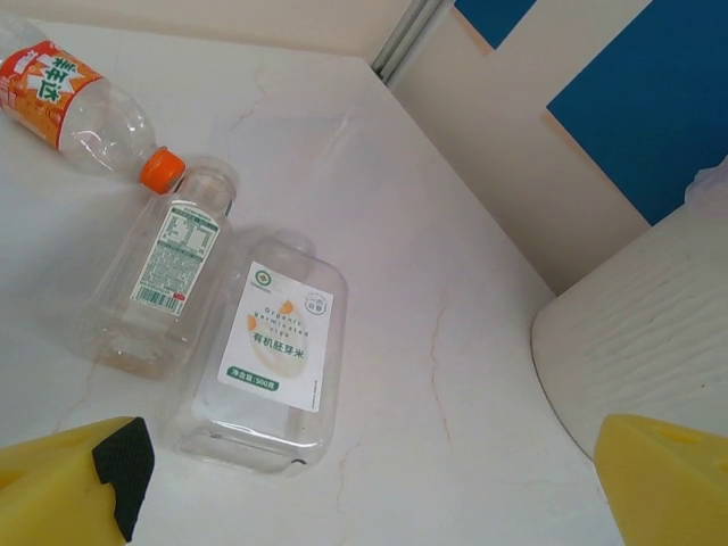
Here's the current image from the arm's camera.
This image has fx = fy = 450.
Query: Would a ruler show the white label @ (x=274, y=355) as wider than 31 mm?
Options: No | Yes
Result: Yes
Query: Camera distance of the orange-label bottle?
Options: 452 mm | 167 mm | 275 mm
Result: 275 mm
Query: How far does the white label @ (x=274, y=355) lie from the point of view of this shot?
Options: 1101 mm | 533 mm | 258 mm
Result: 258 mm
